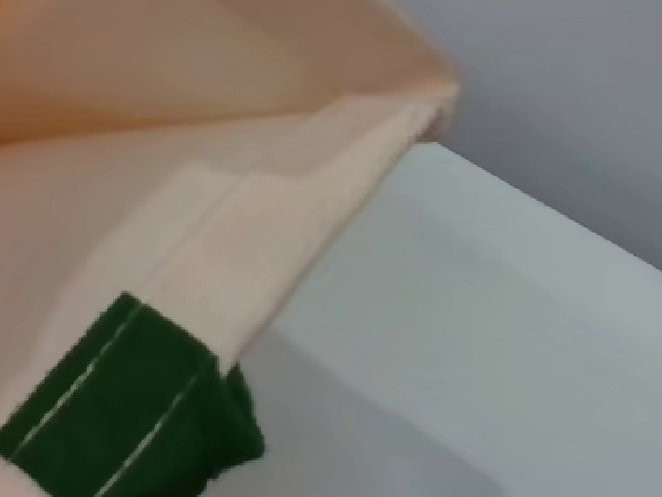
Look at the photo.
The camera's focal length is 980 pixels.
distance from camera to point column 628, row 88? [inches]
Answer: 14.4
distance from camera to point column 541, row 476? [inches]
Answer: 11.5
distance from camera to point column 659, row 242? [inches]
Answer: 15.4
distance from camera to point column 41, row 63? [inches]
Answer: 9.4
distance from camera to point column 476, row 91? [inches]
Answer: 16.4
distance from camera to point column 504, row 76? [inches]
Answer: 15.9
